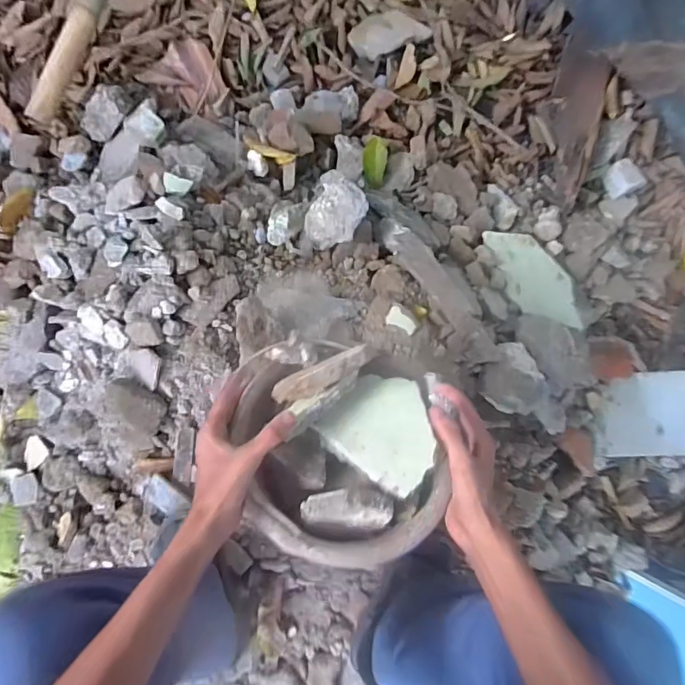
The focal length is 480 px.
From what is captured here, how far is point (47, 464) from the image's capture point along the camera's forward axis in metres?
0.84

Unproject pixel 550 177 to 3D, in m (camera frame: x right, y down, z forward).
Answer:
(0.486, -0.386, 1.111)

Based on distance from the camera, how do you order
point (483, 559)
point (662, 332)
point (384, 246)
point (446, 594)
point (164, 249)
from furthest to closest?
1. point (662, 332)
2. point (384, 246)
3. point (164, 249)
4. point (446, 594)
5. point (483, 559)

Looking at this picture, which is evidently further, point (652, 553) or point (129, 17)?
point (652, 553)

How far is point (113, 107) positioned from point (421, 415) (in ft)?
2.79

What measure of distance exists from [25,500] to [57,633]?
1.738 ft

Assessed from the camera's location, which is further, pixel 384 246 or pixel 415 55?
pixel 415 55

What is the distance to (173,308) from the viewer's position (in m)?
0.76

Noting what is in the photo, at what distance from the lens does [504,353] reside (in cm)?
83.8

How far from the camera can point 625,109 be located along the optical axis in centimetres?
105.1

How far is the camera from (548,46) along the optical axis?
1116 millimetres

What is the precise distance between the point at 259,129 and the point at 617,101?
2.558 ft

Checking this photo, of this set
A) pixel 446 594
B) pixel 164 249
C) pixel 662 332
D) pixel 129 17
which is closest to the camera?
pixel 446 594

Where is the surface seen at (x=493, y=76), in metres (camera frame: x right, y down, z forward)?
(0.365, -0.642, 1.152)

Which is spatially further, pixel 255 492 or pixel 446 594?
pixel 446 594

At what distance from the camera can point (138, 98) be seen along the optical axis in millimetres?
984

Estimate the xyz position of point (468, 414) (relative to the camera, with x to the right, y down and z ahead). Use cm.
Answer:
(13.3, 7.6, 50.0)

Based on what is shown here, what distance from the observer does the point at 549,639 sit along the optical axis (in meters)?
0.40

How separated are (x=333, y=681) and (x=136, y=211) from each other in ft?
2.92

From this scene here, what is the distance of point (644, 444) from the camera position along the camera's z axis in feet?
3.59

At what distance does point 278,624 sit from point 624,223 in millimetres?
1124

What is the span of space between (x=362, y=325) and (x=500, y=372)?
10.24 inches

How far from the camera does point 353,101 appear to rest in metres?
1.06
